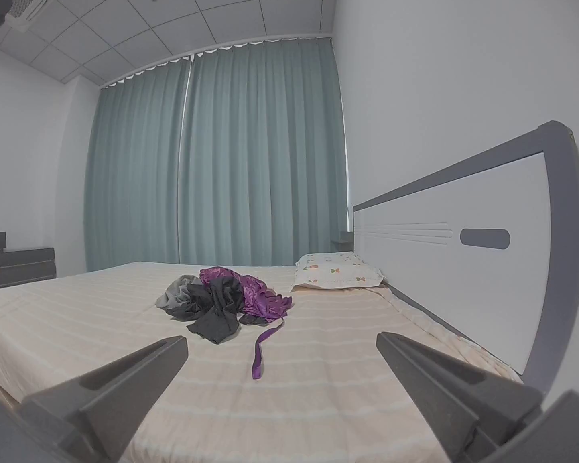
the surface at (239, 413) z-depth - 259 millimeters
the surface at (437, 234) vs the surface at (159, 99) closest - The surface at (437, 234)
the surface at (220, 299) depth estimate - 658 millimeters
greater camera distance (the surface at (330, 424), the surface at (406, 189)) - The surface at (406, 189)
the surface at (189, 96) distance from lens - 1946 millimeters
dist the surface at (189, 96) to the surface at (220, 299) - 2358 millimeters
the surface at (406, 189)–the surface at (330, 424) distance - 790 millimeters
